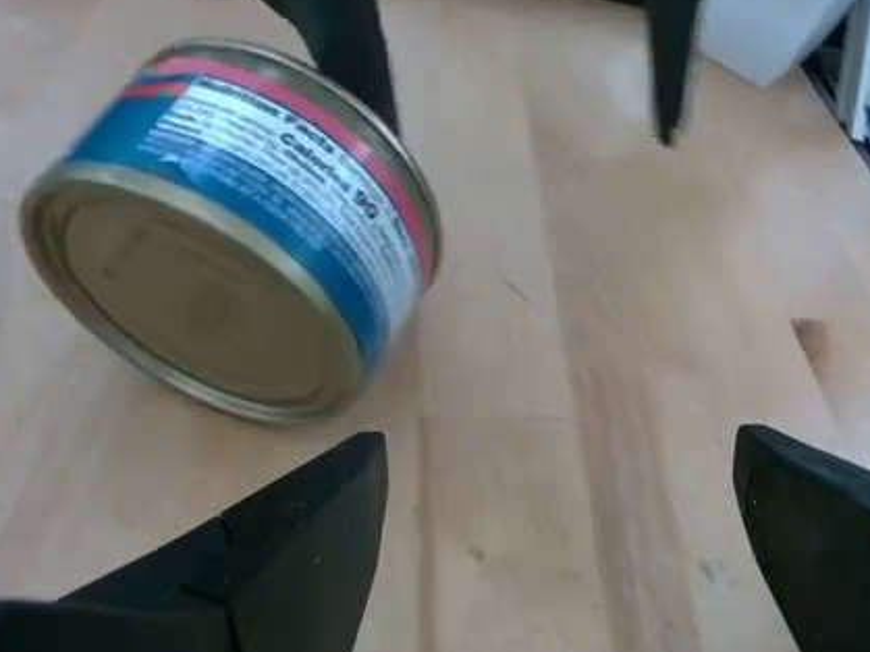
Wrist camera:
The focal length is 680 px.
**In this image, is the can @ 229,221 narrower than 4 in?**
Yes

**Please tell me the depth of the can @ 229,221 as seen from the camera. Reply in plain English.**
From where the picture was taken, the can @ 229,221 is about 12 cm away.

